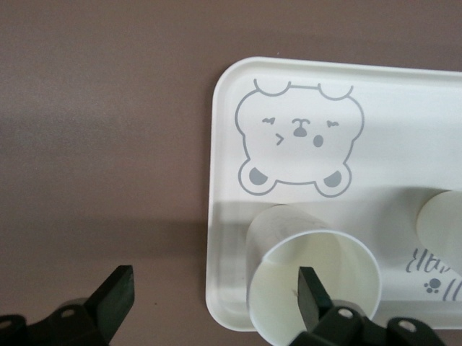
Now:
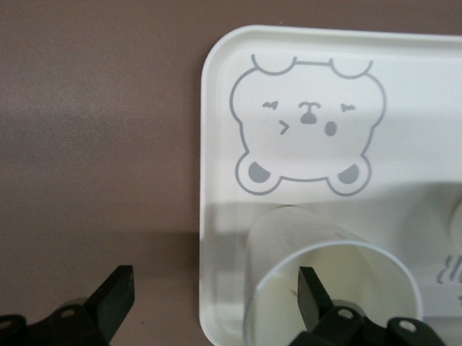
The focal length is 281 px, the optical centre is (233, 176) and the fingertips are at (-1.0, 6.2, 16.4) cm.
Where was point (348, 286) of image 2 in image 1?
[329, 271]
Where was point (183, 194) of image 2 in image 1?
[194, 193]
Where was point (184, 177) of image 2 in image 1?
[195, 179]
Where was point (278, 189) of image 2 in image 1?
[274, 190]
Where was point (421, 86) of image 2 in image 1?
[393, 108]
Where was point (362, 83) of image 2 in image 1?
[344, 104]
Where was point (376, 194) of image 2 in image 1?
[356, 196]
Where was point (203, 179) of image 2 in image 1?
[212, 181]
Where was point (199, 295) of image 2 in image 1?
[206, 280]
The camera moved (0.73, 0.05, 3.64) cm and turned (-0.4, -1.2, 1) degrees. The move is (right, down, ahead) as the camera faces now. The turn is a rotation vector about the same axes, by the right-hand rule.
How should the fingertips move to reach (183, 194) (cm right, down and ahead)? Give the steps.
In image 1: (194, 193)
Lens distortion: small
With the camera's turn undone = (194, 193) rotated by (0.4, 1.2, -1) degrees = (200, 192)
Disparity in x = 200 − 183 = 17 px
Pixels from centre = 200 − 233 = -33 px
Depth = (focal length × move right − pixels from centre × move ahead) / disparity = (281 × 0.73 − (-33) × 3.64) / 17 = (205.13 − (-120.12)) / 17 = 325.25 / 17 = 19.1 cm
Right of the camera = (x − centre x) × depth / focal length = (183 − 233) × 19.1 / 281 = -3.4 cm
Down from the camera = (y − centre y) × depth / focal length = (194 − 176) × 19.1 / 281 = 1.2 cm
From the fingertips = (right, down, depth) − fingertips = (-3.4, 1.2, 19.1) − (-1.0, 6.2, 16.4) = (-2.4, -5.0, 2.7) cm
Between the fingers? no
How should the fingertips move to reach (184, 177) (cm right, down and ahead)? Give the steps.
In image 1: (195, 179)
Lens distortion: small
With the camera's turn undone = (195, 179) rotated by (0.4, 1.2, -1) degrees = (201, 178)
Disparity in x = 201 − 184 = 17 px
Pixels from centre = 201 − 233 = -32 px
Depth = (focal length × move right − pixels from centre × move ahead) / disparity = (281 × 0.73 − (-32) × 3.64) / 17 = (205.13 − (-116.48)) / 17 = 321.61 / 17 = 18.9 cm
Right of the camera = (x − centre x) × depth / focal length = (184 − 233) × 18.9 / 281 = -3.3 cm
Down from the camera = (y − centre y) × depth / focal length = (177 − 176) × 18.9 / 281 = 0.1 cm
From the fingertips = (right, down, depth) − fingertips = (-3.3, 0.1, 18.9) − (-1.0, 6.2, 16.4) = (-2.3, -6.1, 2.5) cm
Between the fingers? no
